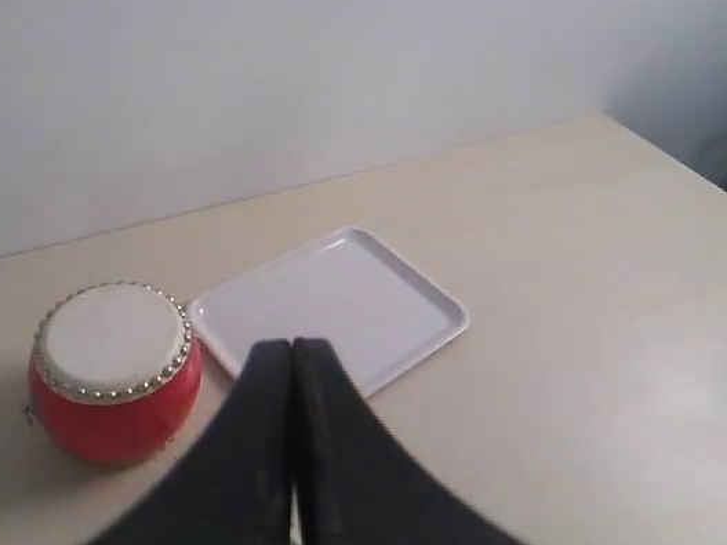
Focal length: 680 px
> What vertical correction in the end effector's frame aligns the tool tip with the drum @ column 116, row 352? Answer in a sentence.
Move the gripper 8.6 in down.
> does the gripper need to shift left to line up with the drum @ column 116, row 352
yes
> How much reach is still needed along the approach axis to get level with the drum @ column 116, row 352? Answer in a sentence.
It's 13.9 in.
